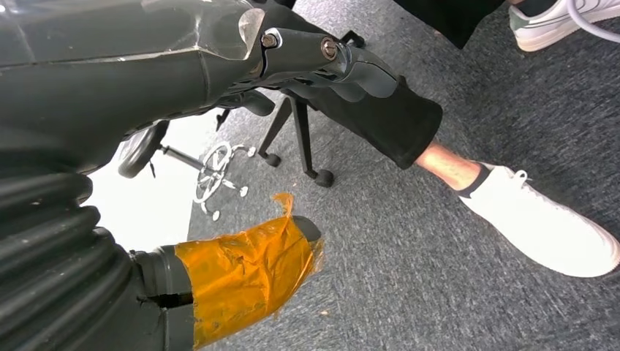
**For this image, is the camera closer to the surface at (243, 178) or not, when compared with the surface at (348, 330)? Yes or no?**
No.

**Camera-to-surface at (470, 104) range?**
In camera coordinates, the surface at (470, 104) has a depth of 65.0cm.

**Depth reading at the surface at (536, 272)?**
The surface at (536, 272) sits 47.1cm from the camera.

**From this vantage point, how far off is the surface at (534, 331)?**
In this image, the depth of the surface at (534, 331) is roughly 44.5cm.

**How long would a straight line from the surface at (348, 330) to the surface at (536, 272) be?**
distance from the surface at (348, 330) to the surface at (536, 272) is roughly 36.1cm

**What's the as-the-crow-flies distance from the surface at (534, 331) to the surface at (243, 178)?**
The surface at (534, 331) and the surface at (243, 178) are 95.8cm apart.

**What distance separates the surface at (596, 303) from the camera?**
From the viewpoint of this photo, the surface at (596, 303) is 41.5cm away.

